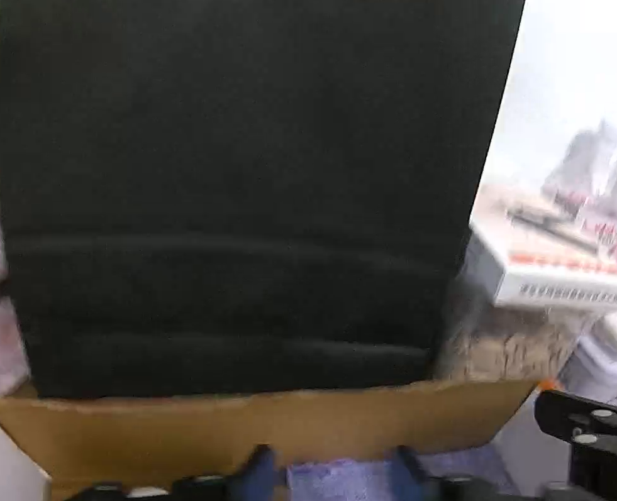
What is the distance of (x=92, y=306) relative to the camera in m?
0.240

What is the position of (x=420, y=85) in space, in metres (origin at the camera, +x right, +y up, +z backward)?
(0.049, 0.077, -0.201)

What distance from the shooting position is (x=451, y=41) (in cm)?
19.1

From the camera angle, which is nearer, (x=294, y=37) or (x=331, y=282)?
(x=294, y=37)

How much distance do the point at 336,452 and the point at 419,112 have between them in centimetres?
18.5

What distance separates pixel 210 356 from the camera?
266 millimetres

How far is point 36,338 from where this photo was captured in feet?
0.796

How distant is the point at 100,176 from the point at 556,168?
334 millimetres

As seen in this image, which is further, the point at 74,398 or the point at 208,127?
the point at 74,398

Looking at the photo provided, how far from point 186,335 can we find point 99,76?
0.150 meters

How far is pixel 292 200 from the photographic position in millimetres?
227

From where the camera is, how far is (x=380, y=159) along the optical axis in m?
0.218

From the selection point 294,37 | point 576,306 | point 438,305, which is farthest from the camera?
point 438,305

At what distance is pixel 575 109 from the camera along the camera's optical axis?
1.056 feet

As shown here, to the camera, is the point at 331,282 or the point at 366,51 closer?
the point at 366,51

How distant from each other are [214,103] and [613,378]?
0.316m

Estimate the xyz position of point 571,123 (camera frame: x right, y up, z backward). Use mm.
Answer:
(207, 113, -327)

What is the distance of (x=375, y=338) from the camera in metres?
0.268

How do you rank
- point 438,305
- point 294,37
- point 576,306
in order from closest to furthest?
point 294,37 → point 576,306 → point 438,305

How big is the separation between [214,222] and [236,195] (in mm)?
18

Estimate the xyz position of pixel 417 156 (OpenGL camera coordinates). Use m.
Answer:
(0.051, 0.046, -0.217)

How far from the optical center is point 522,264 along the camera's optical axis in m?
0.209

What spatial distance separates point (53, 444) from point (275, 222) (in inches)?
6.43
